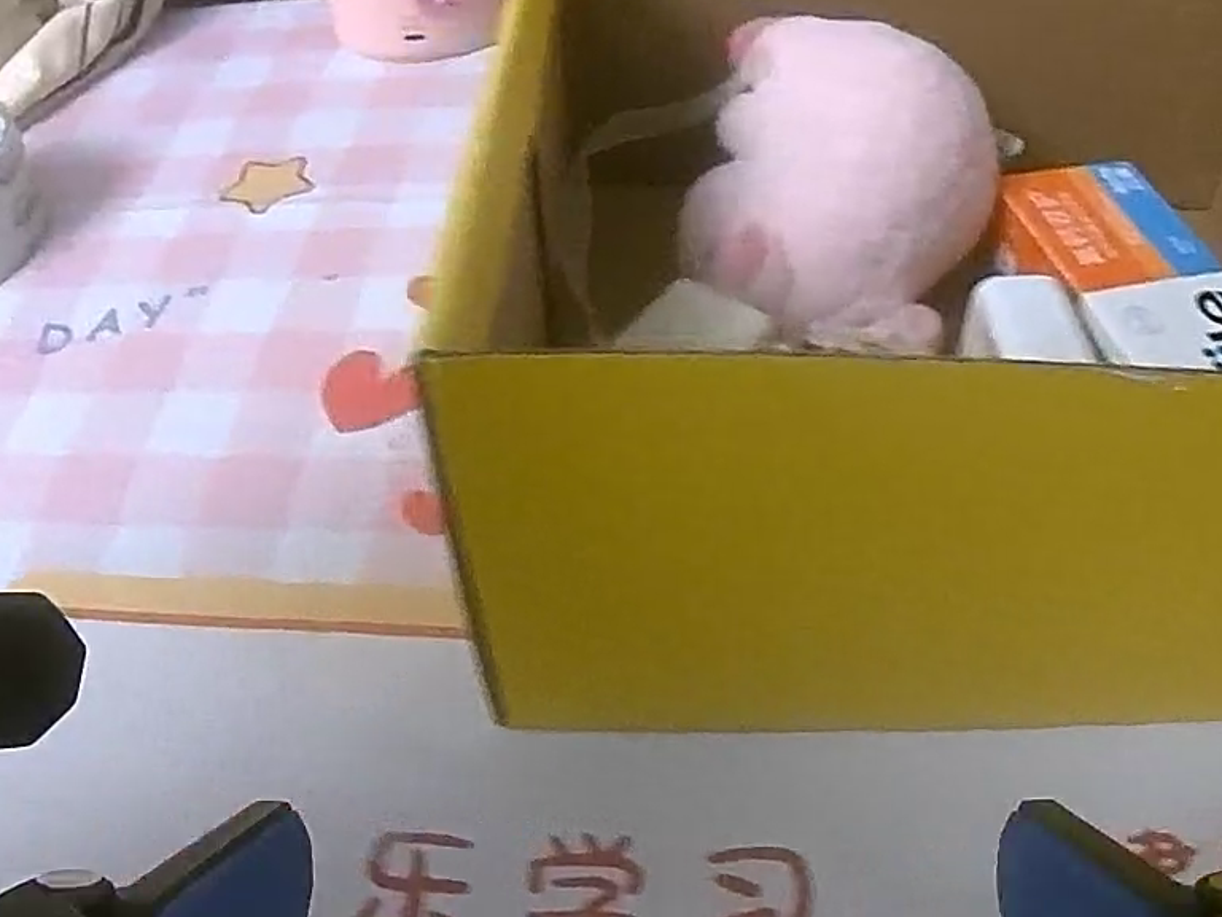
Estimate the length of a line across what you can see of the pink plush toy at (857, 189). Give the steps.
Actual size ~ 7.9 cm
Endpoints: (721, 152), (986, 225)
Apparent size = sqrt((986 - 721)**2 + (225 - 152)**2) = 275 px
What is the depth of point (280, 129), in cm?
43.9
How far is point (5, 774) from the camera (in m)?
0.27
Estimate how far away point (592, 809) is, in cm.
26.3
